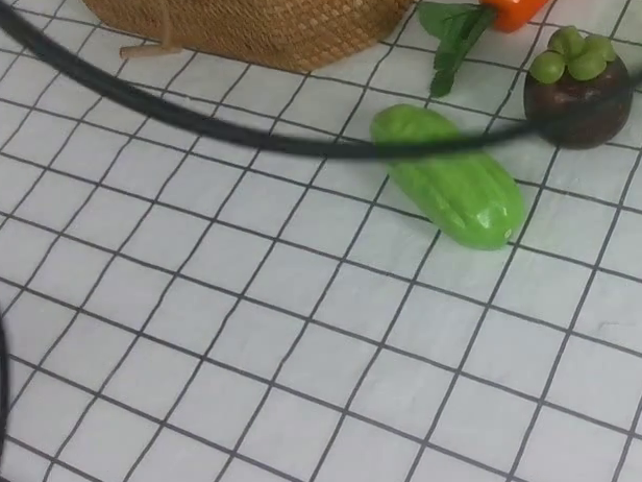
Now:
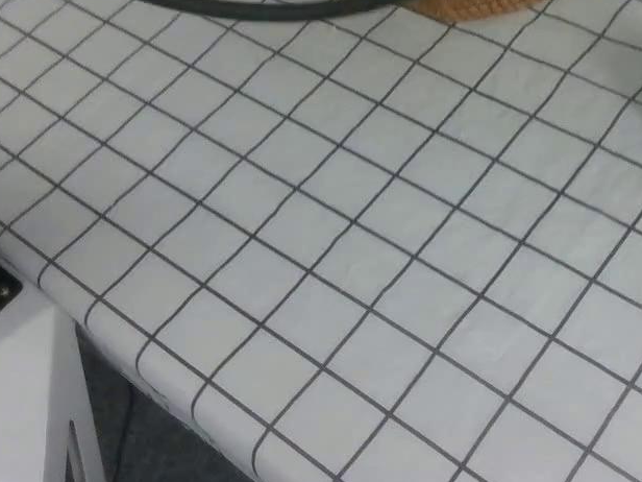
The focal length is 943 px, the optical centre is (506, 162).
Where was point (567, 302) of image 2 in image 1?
[467, 332]
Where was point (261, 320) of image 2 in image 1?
[162, 419]
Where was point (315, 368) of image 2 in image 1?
[225, 456]
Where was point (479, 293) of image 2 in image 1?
[380, 343]
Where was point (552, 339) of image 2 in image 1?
[459, 373]
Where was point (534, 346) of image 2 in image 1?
[441, 385]
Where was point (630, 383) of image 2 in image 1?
[540, 400]
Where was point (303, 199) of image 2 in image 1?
[186, 284]
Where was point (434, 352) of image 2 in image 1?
[343, 413]
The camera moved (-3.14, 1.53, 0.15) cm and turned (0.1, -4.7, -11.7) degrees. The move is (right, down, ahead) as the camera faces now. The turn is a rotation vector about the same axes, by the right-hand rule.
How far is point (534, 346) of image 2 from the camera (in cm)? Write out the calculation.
In image 1: (441, 385)
Lens distortion: small
With the camera's turn undone = (441, 385) rotated by (-0.1, 4.7, 11.7) degrees = (474, 376)
Parallax in x = 474 - 534 = -60 px
Pixels from centre = 474 - 506 = -32 px
Depth = (focal length × move right - pixels from centre × move ahead) / parallax = (943 × (-3.14) - (-32) × 0.15) / (-60) = (-2961.02 - (-4.8)) / (-60) = -2956.22 / (-60) = 49.3 cm
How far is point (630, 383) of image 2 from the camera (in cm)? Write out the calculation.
In image 1: (540, 400)
Lens distortion: small
With the camera's turn undone = (540, 400) rotated by (-0.1, 4.7, 11.7) degrees = (568, 413)
Parallax in x = 568 - 630 = -62 px
Pixels from centre = 568 - 506 = 62 px
Depth = (focal length × move right - pixels from centre × move ahead) / parallax = (943 × (-3.14) - 62 × 0.15) / (-62) = (-2961.02 - 9.3) / (-62) = -2970.32 / (-62) = 47.9 cm
